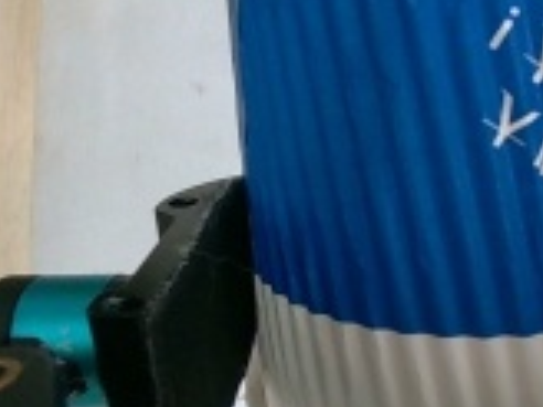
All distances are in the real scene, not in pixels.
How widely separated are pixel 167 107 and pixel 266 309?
138 millimetres

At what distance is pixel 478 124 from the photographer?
7.0 cm

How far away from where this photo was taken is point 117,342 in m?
0.07

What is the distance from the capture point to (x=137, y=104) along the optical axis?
22.4 centimetres

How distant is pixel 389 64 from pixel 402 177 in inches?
0.45

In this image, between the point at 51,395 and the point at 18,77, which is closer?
the point at 51,395

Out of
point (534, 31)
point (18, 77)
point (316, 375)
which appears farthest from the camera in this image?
point (18, 77)

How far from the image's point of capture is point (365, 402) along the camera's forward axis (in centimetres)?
8.3

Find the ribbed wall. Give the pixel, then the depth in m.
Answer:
(468,120), 0.070 m

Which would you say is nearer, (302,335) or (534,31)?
(534,31)

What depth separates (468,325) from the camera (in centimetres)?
7.7

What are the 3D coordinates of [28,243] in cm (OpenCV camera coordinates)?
(-6.5, 1.2, 21.2)

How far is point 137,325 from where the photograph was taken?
2.93 inches

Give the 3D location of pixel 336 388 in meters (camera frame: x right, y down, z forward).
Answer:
(0.008, 0.022, 0.085)

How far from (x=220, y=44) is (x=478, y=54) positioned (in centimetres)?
16.8

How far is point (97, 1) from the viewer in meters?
0.23

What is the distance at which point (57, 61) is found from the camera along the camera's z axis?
0.23m
